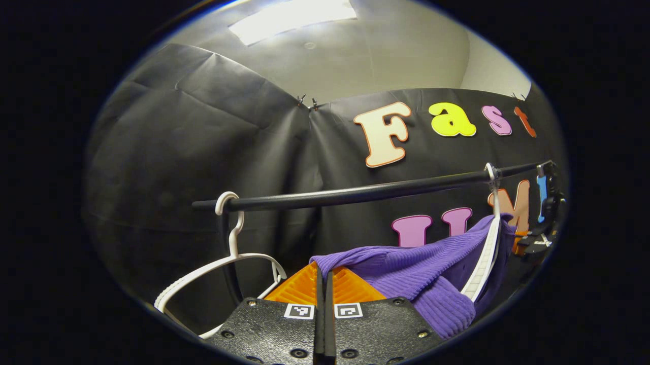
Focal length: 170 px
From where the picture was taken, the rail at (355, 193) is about 15.6 centimeters away.
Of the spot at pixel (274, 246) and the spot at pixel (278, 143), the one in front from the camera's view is the spot at pixel (274, 246).
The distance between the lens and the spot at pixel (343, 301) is 7.3 centimeters.
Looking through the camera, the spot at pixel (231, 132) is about 39.4 centimeters away.
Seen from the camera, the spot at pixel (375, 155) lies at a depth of 61.1 centimeters.
